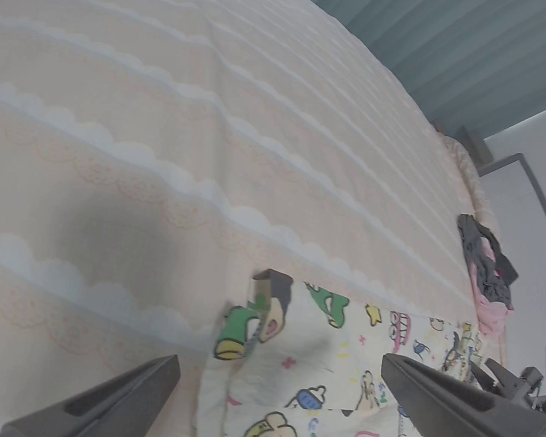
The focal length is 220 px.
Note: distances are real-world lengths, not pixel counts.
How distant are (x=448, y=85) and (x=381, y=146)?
55.28 inches

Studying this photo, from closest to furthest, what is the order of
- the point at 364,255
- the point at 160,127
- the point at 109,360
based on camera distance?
the point at 109,360, the point at 160,127, the point at 364,255

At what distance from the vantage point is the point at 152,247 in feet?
0.341

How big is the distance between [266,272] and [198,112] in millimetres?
127

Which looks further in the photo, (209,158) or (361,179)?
(361,179)

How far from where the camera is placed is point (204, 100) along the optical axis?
0.541 ft

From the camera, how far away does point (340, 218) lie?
0.202 meters

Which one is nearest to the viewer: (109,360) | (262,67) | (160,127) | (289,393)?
(109,360)

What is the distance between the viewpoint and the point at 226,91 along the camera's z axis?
18.4 centimetres

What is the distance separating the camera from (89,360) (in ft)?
0.218

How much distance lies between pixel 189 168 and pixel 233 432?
15.1cm

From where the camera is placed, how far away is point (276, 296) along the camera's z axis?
113 mm

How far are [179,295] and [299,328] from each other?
6.7 cm

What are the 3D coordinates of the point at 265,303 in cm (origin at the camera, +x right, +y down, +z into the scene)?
(-0.4, 4.5, 11.2)

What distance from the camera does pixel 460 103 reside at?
1.165m

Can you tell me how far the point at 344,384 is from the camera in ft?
0.376

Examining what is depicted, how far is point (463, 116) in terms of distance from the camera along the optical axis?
4.067ft

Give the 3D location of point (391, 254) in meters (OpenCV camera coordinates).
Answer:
(0.138, 0.039, 0.236)

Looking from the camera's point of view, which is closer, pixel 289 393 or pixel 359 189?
pixel 289 393

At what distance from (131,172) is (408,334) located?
27.9 centimetres

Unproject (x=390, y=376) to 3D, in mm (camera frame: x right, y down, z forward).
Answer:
(50, 66, 72)

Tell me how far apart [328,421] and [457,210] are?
30.69 inches

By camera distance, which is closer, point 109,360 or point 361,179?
point 109,360
